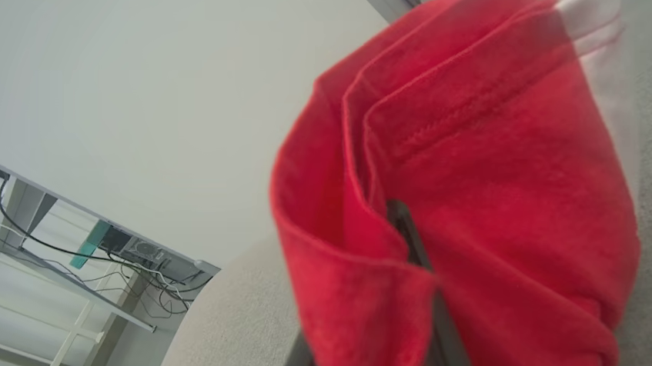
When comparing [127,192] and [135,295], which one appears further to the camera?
[135,295]

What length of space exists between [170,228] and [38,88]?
0.44 m

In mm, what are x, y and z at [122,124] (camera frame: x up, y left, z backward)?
(117, 399, -782)

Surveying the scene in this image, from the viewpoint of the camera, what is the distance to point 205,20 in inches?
22.56

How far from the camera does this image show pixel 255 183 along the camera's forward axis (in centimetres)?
85.0

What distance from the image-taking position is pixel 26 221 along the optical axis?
3.882ft

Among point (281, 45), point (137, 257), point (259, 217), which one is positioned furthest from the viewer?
point (137, 257)

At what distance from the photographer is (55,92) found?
0.74 metres

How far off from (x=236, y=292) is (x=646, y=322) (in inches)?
20.29

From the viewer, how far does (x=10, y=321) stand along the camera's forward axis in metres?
1.96

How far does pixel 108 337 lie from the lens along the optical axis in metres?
1.96

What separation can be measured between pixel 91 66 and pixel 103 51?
5.0cm

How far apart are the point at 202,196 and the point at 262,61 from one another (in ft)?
1.39

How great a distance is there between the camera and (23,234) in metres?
1.23

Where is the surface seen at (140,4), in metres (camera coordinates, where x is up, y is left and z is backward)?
(0.268, 0.277, -0.572)

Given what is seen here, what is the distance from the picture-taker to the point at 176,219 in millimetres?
1004

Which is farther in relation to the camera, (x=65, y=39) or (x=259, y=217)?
(x=259, y=217)

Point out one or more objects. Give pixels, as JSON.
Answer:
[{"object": "red cloth", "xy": [483, 181]}]
